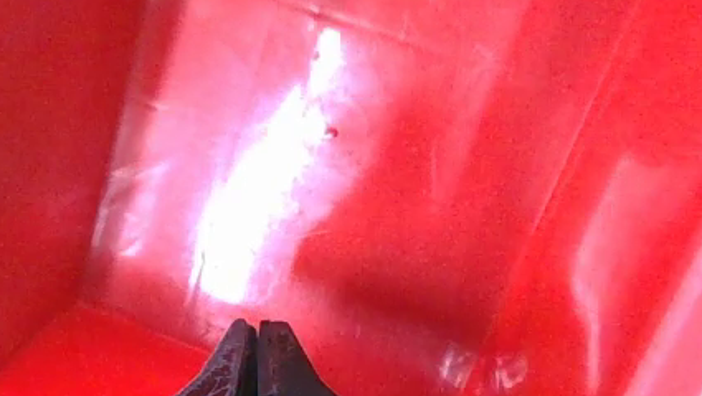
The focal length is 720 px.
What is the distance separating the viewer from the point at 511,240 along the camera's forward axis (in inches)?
6.36

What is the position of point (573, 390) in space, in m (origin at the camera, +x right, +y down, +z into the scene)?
(0.033, 0.029, 0.108)

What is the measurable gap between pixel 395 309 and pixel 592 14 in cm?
7.6

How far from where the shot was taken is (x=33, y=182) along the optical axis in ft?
0.444

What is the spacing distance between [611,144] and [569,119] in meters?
0.020

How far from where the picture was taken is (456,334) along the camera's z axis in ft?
0.552

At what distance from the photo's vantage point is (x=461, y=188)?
0.527 feet

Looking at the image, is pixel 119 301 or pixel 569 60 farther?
pixel 119 301

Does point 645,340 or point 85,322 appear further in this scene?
point 85,322

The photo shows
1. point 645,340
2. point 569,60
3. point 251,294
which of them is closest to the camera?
point 645,340

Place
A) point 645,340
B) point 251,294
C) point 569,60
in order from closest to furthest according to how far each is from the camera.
point 645,340 < point 569,60 < point 251,294

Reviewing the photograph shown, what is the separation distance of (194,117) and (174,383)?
0.206ft

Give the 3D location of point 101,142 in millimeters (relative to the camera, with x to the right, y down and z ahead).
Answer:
(-57, -13, 160)

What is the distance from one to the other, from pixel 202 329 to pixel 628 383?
0.112 m

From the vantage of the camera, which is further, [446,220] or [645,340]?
[446,220]

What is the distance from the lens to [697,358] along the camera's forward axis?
0.087m

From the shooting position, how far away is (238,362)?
11.3cm

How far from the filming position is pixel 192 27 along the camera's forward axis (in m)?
0.160

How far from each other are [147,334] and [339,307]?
0.050 meters

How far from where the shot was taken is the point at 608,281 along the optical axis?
4.35 inches

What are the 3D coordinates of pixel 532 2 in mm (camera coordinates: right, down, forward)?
(36, -39, 151)

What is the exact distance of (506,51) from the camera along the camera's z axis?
6.04 inches

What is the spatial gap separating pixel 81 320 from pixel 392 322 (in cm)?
7.7
